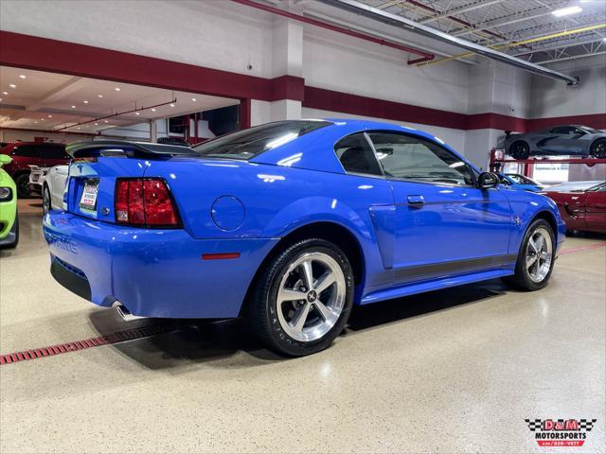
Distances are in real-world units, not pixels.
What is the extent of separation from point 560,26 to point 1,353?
51.0 feet

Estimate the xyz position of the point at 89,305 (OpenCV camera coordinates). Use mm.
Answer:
(-1474, 546, 3049)

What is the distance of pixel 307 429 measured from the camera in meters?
1.65

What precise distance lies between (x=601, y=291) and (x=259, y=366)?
3286 millimetres

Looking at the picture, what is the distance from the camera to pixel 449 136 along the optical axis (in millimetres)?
16125

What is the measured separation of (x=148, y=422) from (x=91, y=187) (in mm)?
1110

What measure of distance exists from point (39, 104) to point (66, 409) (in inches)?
747

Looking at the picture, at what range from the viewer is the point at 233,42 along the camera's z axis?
34.1ft

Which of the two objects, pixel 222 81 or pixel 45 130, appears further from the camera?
pixel 45 130

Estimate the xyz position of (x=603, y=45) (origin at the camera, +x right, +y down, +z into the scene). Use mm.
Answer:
(10504, -6335, 15430)

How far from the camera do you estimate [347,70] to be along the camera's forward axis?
12.8 meters

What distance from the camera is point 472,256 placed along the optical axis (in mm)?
3043

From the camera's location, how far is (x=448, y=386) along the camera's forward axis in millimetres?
2029

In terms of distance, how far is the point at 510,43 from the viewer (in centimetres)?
1325

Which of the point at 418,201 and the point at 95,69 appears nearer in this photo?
the point at 418,201

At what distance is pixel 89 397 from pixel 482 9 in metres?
13.2

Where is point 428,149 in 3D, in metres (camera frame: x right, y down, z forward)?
(0.85, -0.52, 2.98)

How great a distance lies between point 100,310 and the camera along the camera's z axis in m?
2.97

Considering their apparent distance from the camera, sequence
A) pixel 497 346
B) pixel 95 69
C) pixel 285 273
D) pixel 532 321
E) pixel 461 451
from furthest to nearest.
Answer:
pixel 95 69 > pixel 532 321 > pixel 497 346 > pixel 285 273 > pixel 461 451

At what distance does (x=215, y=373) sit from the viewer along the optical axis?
208 centimetres

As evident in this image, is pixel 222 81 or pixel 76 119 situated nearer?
pixel 222 81

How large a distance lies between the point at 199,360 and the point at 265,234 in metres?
0.75

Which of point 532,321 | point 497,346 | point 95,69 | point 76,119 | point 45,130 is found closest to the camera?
point 497,346
